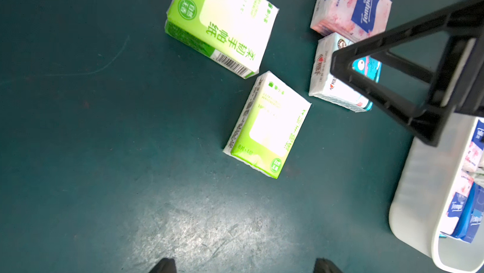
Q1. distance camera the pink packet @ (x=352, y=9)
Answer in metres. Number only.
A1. 0.183

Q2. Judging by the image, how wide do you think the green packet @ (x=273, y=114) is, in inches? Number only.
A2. 2.0

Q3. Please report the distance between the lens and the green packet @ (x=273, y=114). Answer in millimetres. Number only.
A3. 168

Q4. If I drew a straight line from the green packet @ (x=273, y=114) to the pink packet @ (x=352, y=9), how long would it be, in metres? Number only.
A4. 0.121

